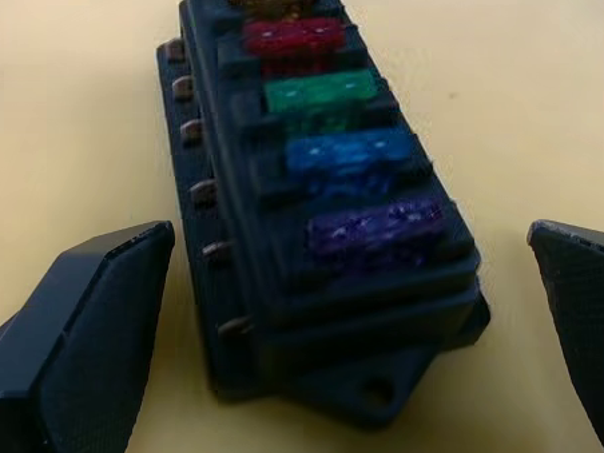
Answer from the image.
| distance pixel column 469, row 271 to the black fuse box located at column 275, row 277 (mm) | 30 |
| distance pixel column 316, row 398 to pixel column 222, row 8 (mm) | 86 |
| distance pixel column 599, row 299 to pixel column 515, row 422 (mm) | 27 |
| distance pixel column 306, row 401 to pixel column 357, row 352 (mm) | 14 |
